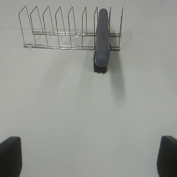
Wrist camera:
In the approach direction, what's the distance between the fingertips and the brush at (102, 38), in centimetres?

41.5 cm

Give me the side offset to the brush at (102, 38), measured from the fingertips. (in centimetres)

Right by 3.8 cm

